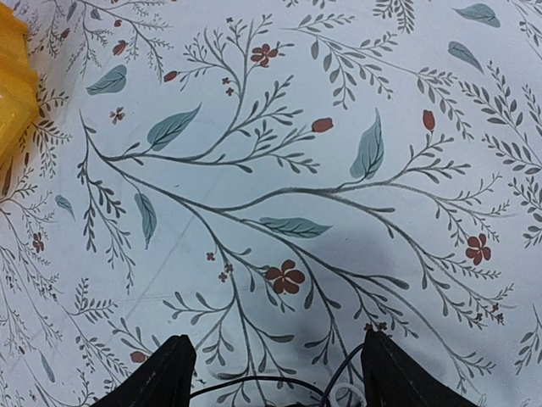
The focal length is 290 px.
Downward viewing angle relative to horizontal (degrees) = 80
